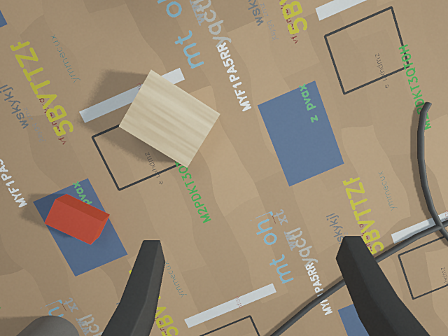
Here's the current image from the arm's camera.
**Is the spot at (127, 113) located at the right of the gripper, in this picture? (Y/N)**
N

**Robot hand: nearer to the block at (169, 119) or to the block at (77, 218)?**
It's the block at (169, 119) that's closer.

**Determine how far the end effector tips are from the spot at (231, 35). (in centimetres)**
Looks like 18.6 centimeters.

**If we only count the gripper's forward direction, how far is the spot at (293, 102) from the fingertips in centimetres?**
About 15.7 centimeters.

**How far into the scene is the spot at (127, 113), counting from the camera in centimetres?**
It's roughly 21.1 centimeters from the lens.

